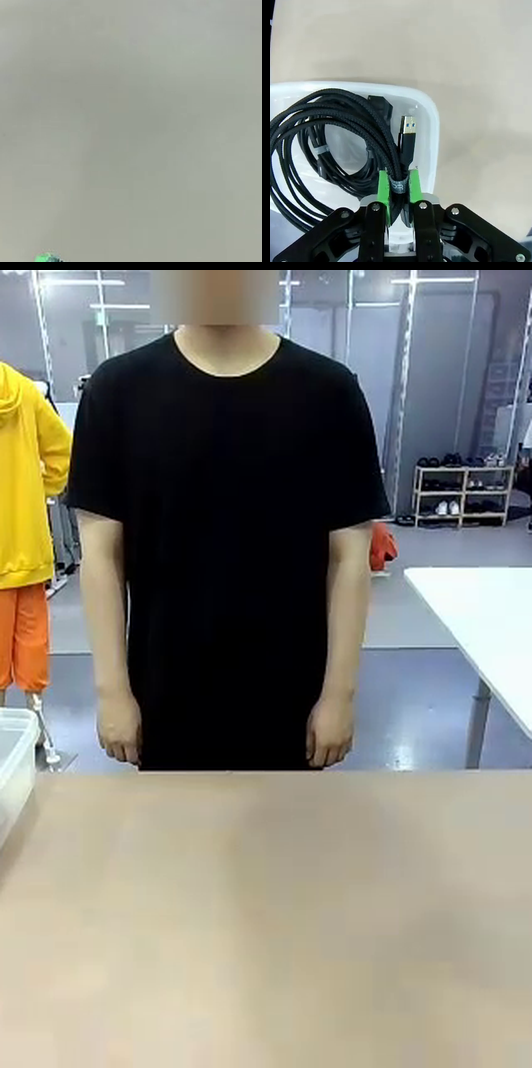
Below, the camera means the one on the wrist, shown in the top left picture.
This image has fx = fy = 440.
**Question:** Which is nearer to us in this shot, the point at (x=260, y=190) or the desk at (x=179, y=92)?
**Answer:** the point at (x=260, y=190)

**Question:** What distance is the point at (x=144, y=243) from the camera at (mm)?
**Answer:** approximately 291 mm

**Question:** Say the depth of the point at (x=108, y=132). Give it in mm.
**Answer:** approximately 349 mm

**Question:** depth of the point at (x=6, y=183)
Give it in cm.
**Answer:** approximately 33.5 cm

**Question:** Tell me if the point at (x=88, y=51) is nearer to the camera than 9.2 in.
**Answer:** no

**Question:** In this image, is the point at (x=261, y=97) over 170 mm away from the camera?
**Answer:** yes

